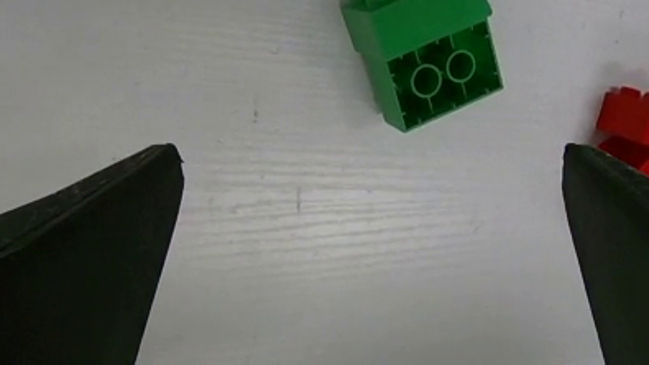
Q1. If the small green studded plastic brick seen at <418, 30> rolls and bumps the red lego seen at <644, 119>, does the red lego seen at <644, 119> get pushed right or left as the camera sees it? Return JSON.
A1. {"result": "right"}

Q2. Sweeping a vertical line from the image's left edge toward its right, would it reach the red lego seen at <644, 119> before the small green studded plastic brick seen at <418, 30>? Return JSON.
A2. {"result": "no"}

Q3. If a printer prints this photo starting from its bottom edge, which of the small green studded plastic brick seen at <418, 30> or the red lego seen at <644, 119> gets printed first? Return JSON.
A3. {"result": "the red lego"}

